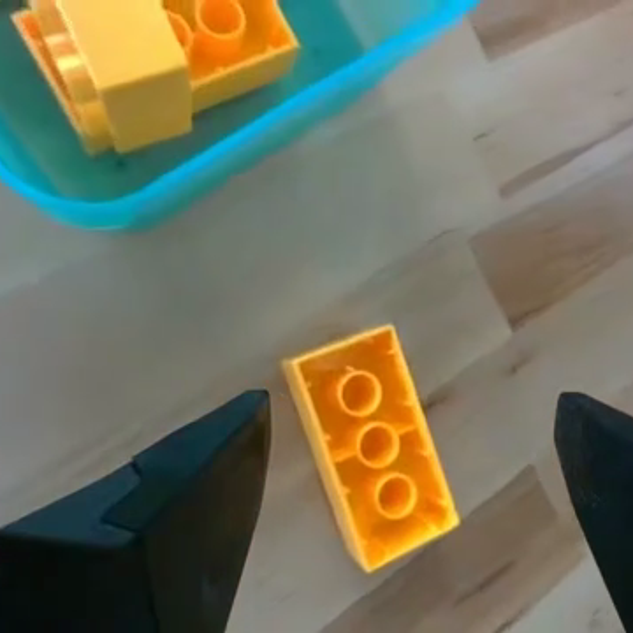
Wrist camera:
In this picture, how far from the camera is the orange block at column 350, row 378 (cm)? 16.6
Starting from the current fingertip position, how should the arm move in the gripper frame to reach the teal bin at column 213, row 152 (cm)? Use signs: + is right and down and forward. [-4.1, -4.9, 1.8]
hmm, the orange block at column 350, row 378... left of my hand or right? left
